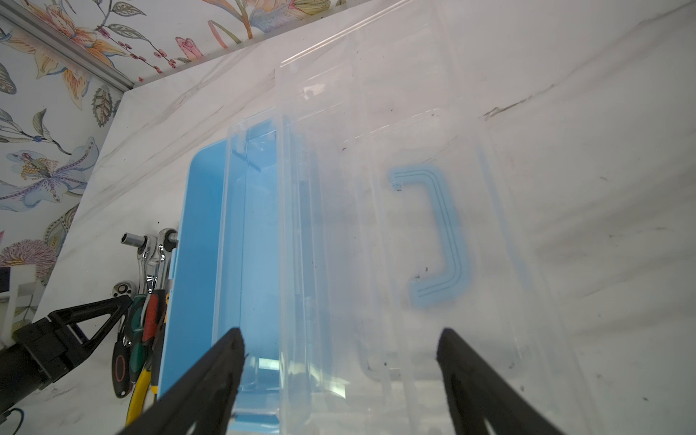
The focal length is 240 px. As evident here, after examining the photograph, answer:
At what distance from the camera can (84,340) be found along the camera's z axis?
300 mm

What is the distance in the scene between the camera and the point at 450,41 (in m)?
0.295

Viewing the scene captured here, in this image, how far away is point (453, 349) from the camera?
0.084m

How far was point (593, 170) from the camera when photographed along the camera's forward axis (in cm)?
20.4

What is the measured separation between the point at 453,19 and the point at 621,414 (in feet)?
1.231

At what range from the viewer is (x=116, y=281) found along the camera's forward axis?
418mm

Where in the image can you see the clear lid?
[414, 189]

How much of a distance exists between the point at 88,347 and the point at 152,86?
53.5 centimetres

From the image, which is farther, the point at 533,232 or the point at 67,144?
the point at 67,144

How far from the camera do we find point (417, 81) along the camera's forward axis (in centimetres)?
29.7

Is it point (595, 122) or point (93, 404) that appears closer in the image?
point (595, 122)

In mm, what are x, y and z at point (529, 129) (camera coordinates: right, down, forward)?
(182, -68, 232)

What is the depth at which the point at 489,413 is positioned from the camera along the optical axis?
0.213 ft

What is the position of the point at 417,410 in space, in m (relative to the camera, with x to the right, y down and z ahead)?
(0.066, 0.160, 0.203)

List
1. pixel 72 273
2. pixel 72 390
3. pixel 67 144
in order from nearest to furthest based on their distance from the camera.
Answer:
1. pixel 72 390
2. pixel 72 273
3. pixel 67 144

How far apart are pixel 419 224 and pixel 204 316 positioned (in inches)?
9.36

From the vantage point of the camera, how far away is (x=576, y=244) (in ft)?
0.637

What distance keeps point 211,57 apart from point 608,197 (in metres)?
0.695
